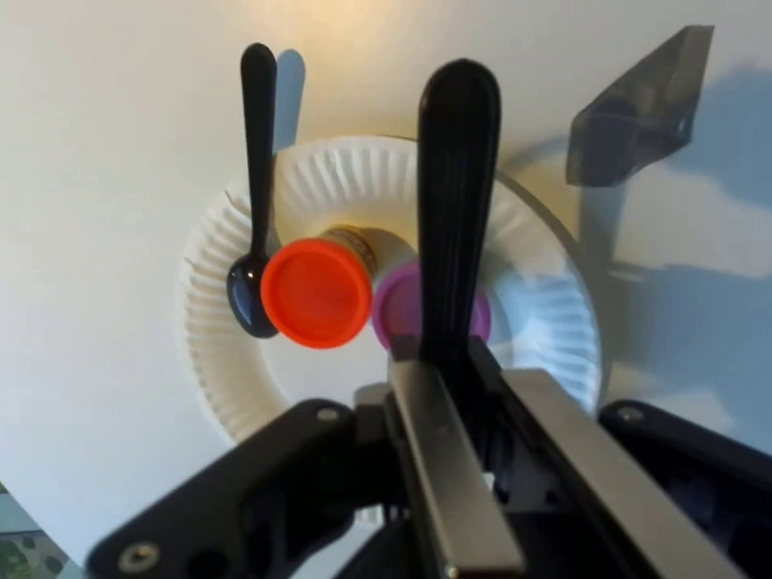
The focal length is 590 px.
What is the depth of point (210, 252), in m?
0.317
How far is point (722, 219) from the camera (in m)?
0.252
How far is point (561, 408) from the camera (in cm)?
11.0
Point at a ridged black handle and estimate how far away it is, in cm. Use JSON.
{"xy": [259, 59], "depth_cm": 27.9}
